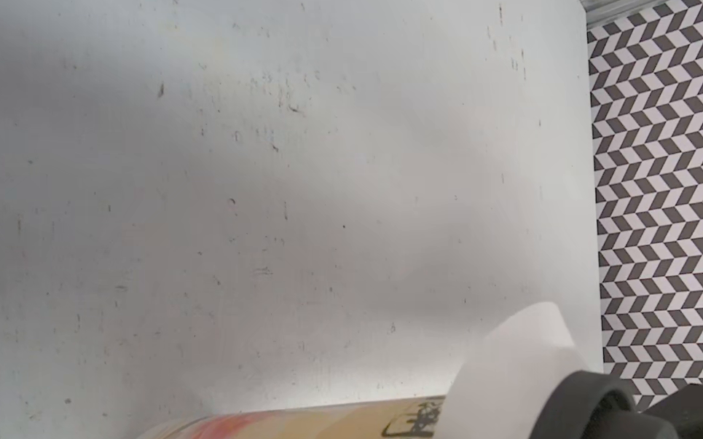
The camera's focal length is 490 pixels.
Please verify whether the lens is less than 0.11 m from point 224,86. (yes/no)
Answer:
no
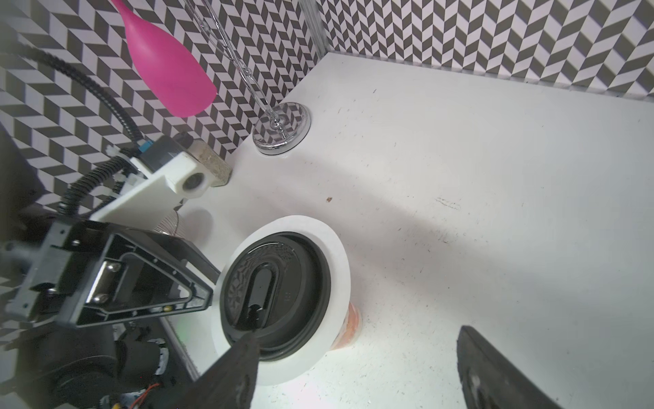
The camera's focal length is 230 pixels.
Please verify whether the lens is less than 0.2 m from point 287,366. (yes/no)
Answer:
yes
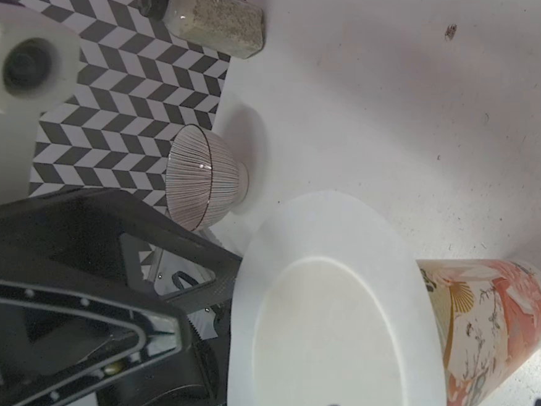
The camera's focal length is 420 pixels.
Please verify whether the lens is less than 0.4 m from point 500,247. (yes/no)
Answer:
yes
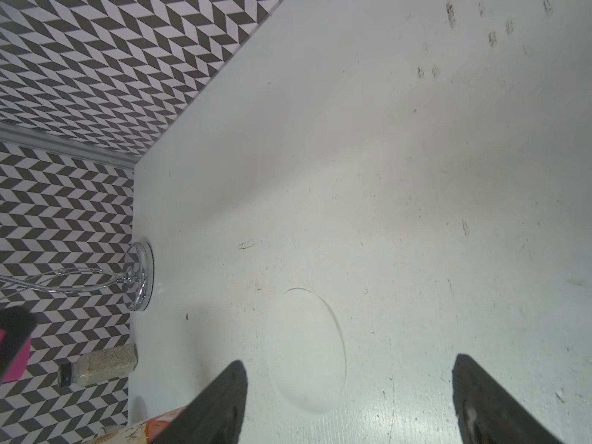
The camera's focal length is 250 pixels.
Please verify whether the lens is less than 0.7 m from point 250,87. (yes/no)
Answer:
yes
